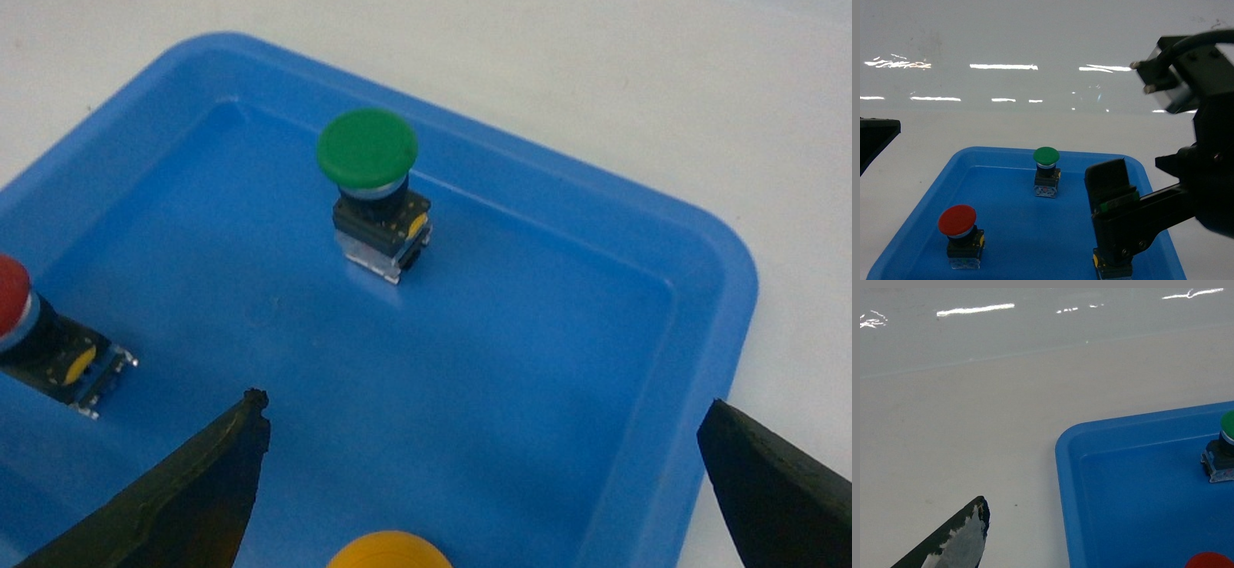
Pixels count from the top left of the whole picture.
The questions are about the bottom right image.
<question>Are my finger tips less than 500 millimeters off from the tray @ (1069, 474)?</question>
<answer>yep</answer>
